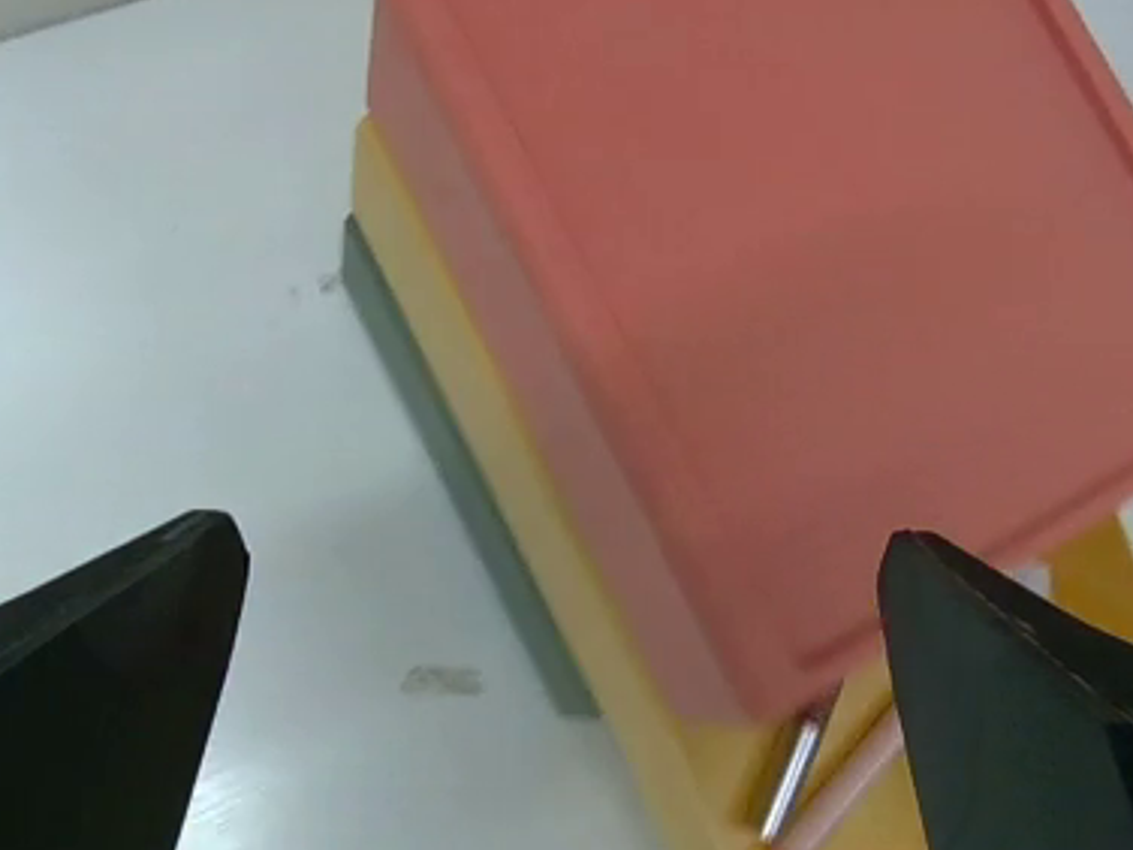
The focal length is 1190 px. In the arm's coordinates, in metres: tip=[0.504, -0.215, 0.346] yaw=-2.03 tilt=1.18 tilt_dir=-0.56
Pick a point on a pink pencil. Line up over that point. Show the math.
Pink pencil: at (842, 797)
Where the gripper would land: (374, 687)
Offset right in the image ~ 0.155 m
Offset up in the image ~ -0.037 m
Image right, in the arm's axes = (cos(yaw), sin(yaw)) = (cos(-2.03), sin(-2.03)) = (-0.443, -0.896)
Image up, in the arm's axes = (-sin(yaw), cos(yaw)) = (0.896, -0.443)
Move = offset right * image right + offset up * image up = 0.155 * (-0.443, -0.896) + (-0.037) * (0.896, -0.443) = (-0.102, -0.122) m
New position = tip + move = (0.504, -0.215) + (-0.102, -0.122) = (0.402, -0.337) m
Length of the move = sqrt((-0.102)**2 + (-0.122)**2) = 0.159 m
Already lined up (within 0.02 m)? 0.159 >= 0.02, so no
